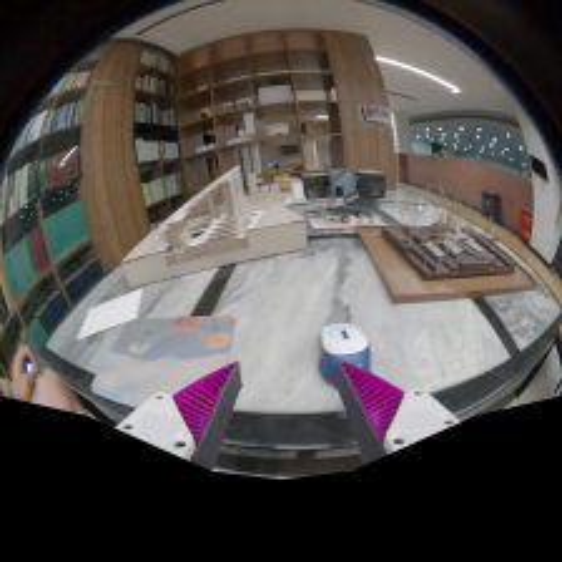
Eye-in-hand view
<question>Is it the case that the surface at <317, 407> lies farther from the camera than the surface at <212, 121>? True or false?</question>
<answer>false</answer>
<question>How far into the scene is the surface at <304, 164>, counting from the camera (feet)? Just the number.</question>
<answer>9.2</answer>
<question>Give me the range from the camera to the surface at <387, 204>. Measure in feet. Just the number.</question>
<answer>3.7</answer>
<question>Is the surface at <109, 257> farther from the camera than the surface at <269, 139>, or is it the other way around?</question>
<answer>surface at <269, 139></answer>
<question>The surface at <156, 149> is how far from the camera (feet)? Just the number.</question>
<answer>6.4</answer>
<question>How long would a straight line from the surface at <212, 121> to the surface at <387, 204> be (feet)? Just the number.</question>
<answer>9.2</answer>
